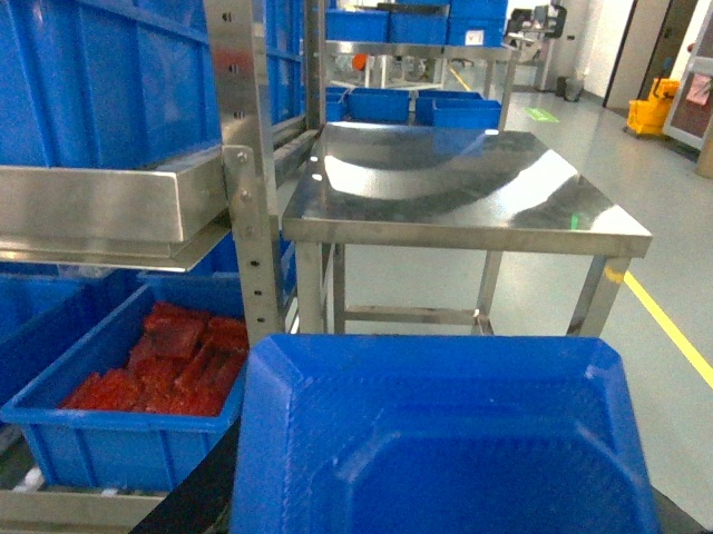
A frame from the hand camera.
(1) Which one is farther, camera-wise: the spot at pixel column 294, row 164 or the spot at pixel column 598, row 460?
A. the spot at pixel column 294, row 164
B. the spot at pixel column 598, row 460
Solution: A. the spot at pixel column 294, row 164
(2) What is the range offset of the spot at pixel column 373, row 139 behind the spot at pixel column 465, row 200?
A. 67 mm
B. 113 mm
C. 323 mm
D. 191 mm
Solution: C. 323 mm
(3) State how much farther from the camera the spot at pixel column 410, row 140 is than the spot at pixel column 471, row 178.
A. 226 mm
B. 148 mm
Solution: A. 226 mm
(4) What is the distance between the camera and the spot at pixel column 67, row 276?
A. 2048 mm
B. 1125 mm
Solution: B. 1125 mm
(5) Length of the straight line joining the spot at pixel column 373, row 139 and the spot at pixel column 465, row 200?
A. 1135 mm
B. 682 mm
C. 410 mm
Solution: C. 410 mm
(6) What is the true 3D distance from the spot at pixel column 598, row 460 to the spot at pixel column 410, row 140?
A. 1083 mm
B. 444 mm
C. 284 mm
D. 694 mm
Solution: A. 1083 mm
